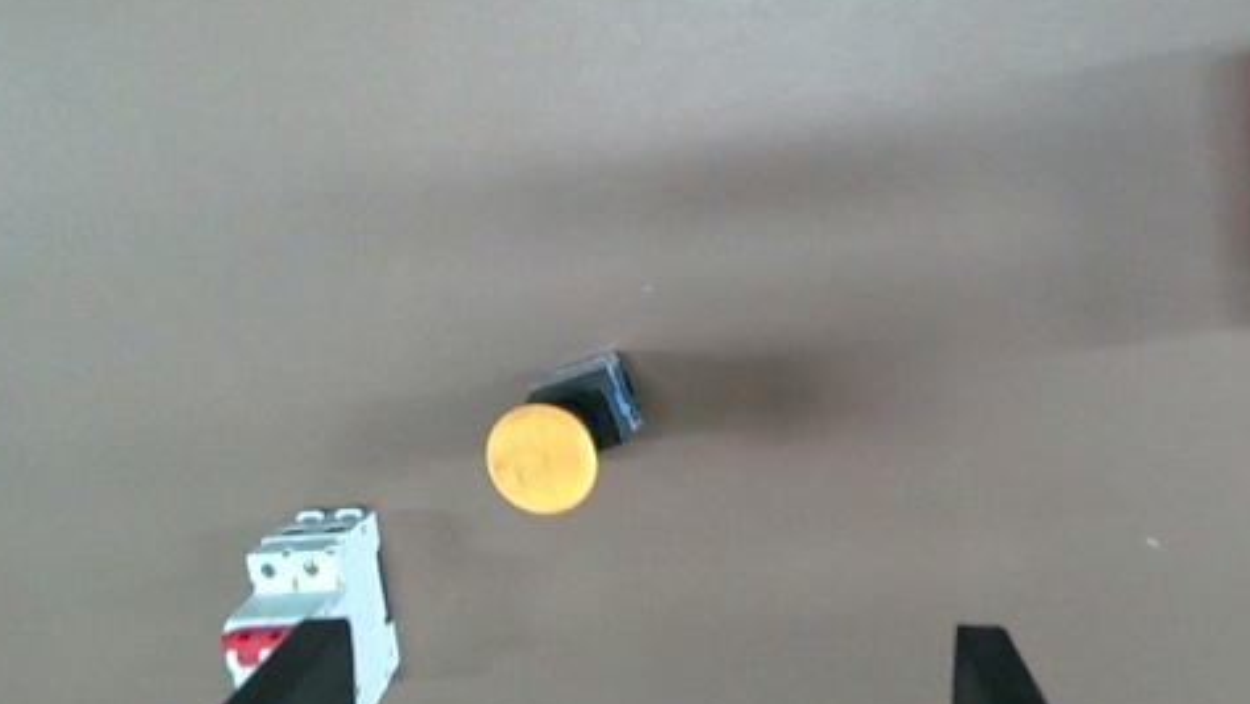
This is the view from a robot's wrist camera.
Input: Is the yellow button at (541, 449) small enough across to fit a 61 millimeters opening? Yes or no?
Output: Yes
